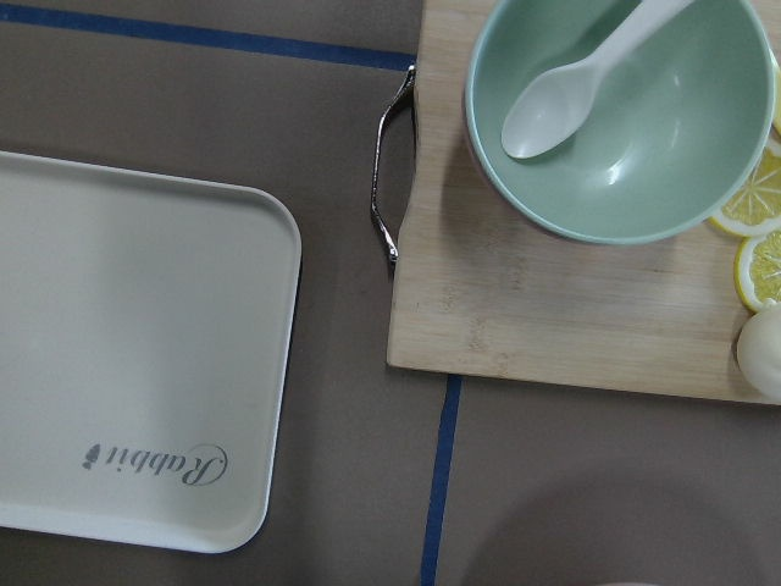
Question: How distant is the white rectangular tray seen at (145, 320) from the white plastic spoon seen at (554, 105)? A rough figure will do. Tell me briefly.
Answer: Roughly 26 centimeters.

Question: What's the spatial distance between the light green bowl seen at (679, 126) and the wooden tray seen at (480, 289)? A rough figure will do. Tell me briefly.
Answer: ~13 centimeters

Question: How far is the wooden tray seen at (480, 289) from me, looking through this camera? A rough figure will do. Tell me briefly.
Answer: It's 33 centimeters away.

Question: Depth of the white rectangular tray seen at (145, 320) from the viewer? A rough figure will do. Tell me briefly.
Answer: Estimated at 34 centimeters.

